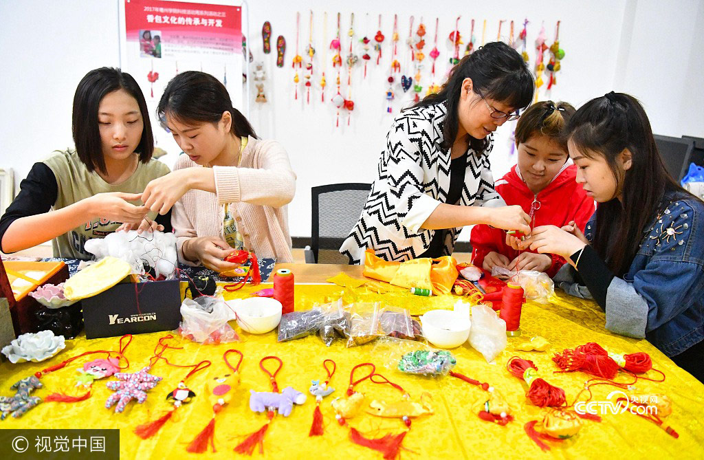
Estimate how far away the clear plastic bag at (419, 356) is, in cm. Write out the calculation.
Opposite edges: (372, 351), (456, 364)
Actual size ≈ 20.6 cm
Apparent size = sqrt((456 - 372)^2 + (364 - 351)^2) = 85 px
Focal length ≈ 450 px
Depth = focal length * actual size / apparent size = 450 * 20.6 / 85 = 109.1 cm
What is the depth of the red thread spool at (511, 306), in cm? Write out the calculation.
Opposite edges: (515, 284), (508, 335)
Actual size ≈ 14.4 cm
Apparent size = sqrt((515 - 508)^2 + (335 - 284)^2) = 51 px
Depth = focal length * actual size / apparent size = 450 * 14.4 / 51 = 127.1 cm
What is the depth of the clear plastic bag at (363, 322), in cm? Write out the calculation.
Opposite edges: (361, 302), (361, 345)
Actual size ≈ 11.6 cm
Apparent size = 345 - 302 = 43 px
Depth = focal length * actual size / apparent size = 450 * 11.6 / 43 = 121.4 cm
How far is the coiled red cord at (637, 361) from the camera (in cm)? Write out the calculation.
Opposite edges: (622, 367), (652, 367)
Actual size ≈ 7.3 cm
Apparent size = 652 - 622 = 30 px
Depth = focal length * actual size / apparent size = 450 * 7.3 / 30 = 109.5 cm
